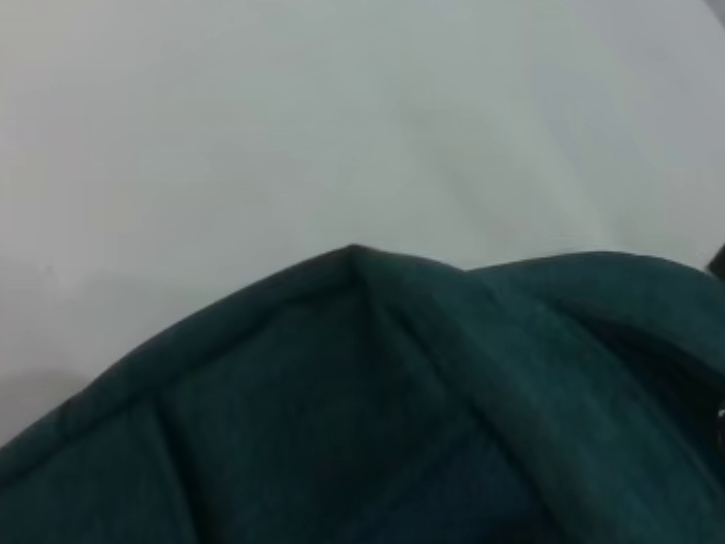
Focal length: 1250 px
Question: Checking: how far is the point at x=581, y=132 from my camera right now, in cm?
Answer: Maybe 62.4cm.

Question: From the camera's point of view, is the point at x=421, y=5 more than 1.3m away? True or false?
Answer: False.

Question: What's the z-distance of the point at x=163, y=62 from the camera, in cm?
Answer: 45.4cm.

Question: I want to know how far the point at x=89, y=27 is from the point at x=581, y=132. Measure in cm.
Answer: Approximately 27.7cm.

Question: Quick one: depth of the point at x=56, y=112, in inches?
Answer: 16.1in from the camera.

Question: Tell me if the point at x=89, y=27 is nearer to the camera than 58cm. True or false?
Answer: True.

